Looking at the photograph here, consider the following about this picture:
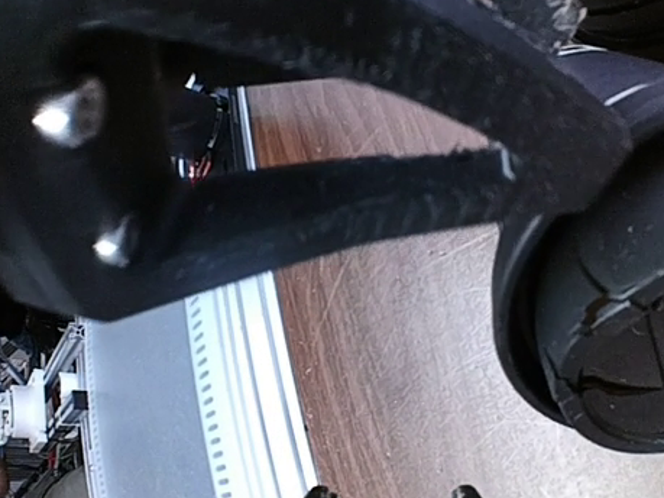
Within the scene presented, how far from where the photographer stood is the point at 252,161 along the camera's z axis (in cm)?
38.6

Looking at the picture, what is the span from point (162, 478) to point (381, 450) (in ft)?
0.972

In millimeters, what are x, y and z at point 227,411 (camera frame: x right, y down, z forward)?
(-81, 123, 355)

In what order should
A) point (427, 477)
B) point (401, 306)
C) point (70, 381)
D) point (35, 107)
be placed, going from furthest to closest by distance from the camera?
point (70, 381) > point (401, 306) > point (427, 477) > point (35, 107)

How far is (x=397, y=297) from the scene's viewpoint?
0.252 m

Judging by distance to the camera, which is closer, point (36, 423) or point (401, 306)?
point (401, 306)

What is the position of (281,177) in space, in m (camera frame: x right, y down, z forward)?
(-0.007, -0.010, 0.067)

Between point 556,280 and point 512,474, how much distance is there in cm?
15.1

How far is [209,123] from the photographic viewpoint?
0.408 m

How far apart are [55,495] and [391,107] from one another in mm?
992

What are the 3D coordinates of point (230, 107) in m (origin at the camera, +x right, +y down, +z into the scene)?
(-0.091, -0.124, 0.417)

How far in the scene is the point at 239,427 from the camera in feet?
1.117

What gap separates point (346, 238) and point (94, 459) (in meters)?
0.721

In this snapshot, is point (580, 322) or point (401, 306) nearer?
point (580, 322)

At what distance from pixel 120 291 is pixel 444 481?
0.196 metres

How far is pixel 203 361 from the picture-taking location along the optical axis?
15.42 inches

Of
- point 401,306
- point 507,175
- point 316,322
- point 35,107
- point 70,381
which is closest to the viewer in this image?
point 35,107

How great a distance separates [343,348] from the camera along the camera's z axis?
0.905 feet

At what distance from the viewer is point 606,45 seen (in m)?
0.154

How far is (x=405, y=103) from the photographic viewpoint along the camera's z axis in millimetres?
269

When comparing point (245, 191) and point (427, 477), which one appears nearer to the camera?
point (245, 191)

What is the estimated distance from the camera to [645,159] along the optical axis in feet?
0.203

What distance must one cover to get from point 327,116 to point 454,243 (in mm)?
141
